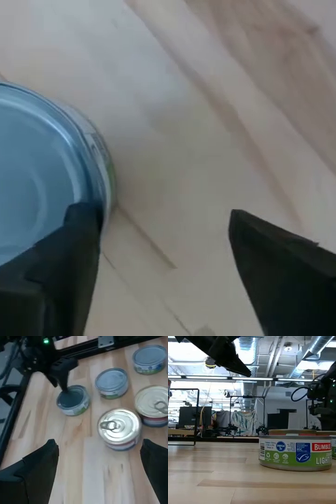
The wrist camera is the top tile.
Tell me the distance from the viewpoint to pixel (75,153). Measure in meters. 0.099 meters
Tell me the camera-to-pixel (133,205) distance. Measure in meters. 0.132 meters
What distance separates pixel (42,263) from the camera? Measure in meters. 0.063 meters
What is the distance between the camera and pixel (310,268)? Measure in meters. 0.067 meters
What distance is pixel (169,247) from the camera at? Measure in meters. 0.135 meters
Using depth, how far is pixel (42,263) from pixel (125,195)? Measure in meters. 0.069 meters
